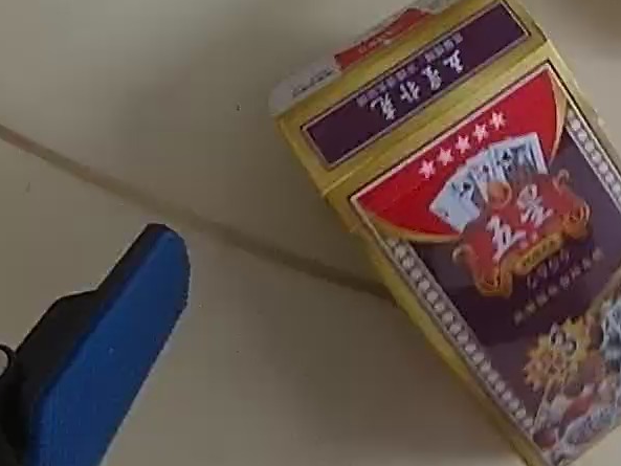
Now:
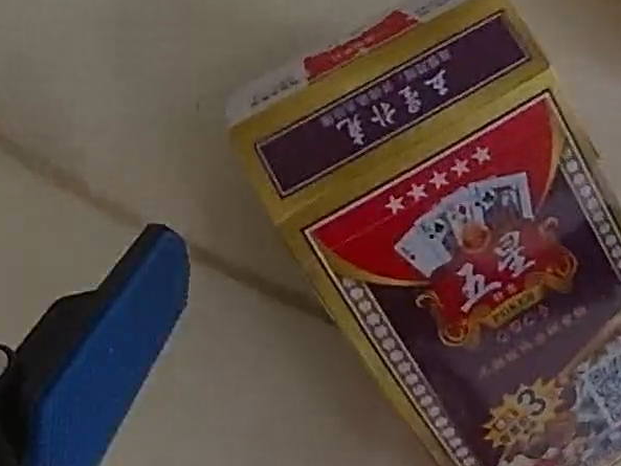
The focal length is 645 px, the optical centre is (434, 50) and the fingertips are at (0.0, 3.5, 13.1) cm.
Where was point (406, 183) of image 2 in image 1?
[435, 149]
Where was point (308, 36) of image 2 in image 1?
[333, 40]
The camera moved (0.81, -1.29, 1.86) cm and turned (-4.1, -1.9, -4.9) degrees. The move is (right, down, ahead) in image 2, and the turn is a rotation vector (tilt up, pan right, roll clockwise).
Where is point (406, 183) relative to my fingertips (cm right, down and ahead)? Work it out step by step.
In image 1: (435, 149)
Lens distortion: small
Without the rotation = (435, 149) rotated by (4.1, 1.9, 4.9) degrees = (450, 103)
Parallax in y = 103 − 183 = -80 px
Pixels from centre = 103 − 50 = 53 px
Depth = (focal length × move down − pixels from centre × move ahead) / parallax = (645 × (-1.29) − 53 × 1.86) / (-80) = (-832.05 − 98.58) / (-80) = -930.63 / (-80) = 11.6 cm
Right of the camera = (x − centre x) × depth / focal length = (406 − 434) × 11.6 / 645 = -0.5 cm
Down from the camera = (y − centre y) × depth / focal length = (183 − 50) × 11.6 / 645 = 2.4 cm
From the fingertips = (right, down, depth) − fingertips = (-0.5, 2.4, 11.6) − (0.0, 3.5, 13.1) = (-0.5, -1.1, -1.5) cm
Is that point where the fingertips would close? maybe
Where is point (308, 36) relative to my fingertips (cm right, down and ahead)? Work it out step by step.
In image 1: (333, 40)
Lens distortion: small
Without the rotation = (333, 40) rotated by (4.1, 1.9, 4.9) degrees = (358, -14)
Parallax in x = 358 − 308 = 50 px
Pixels from centre = 358 − 434 = -76 px
Depth = (focal length × move right − pixels from centre × move ahead) / parallax = (645 × 0.81 − (-76) × 1.86) / 50 = (522.45 − (-141.36)) / 50 = 663.81 / 50 = 13.3 cm
Right of the camera = (x − centre x) × depth / focal length = (308 − 434) × 13.3 / 645 = -2.6 cm
Down from the camera = (y − centre y) × depth / focal length = (36 − 50) × 13.3 / 645 = -0.3 cm
From the fingertips = (right, down, depth) − fingertips = (-2.6, -0.3, 13.3) − (0.0, 3.5, 13.1) = (-2.6, -3.8, 0.2) cm
Is that point where the fingertips would close? no
